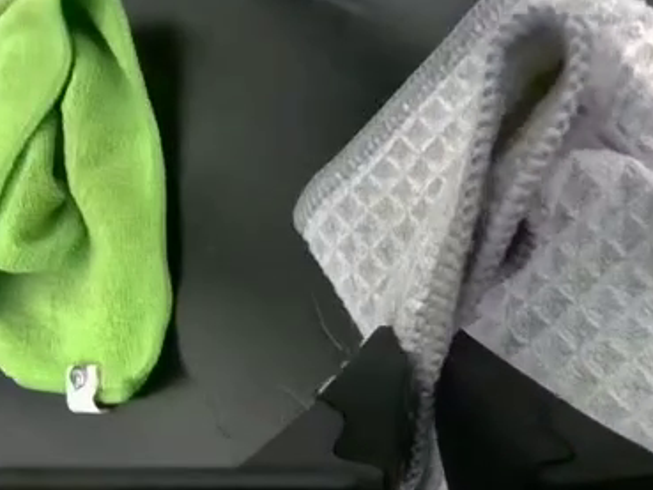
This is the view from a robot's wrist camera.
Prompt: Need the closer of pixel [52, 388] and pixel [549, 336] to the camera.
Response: pixel [549, 336]

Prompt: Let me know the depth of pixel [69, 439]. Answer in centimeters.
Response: 26

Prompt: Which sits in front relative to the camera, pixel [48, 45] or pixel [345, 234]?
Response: pixel [345, 234]

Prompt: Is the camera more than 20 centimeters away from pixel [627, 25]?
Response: no

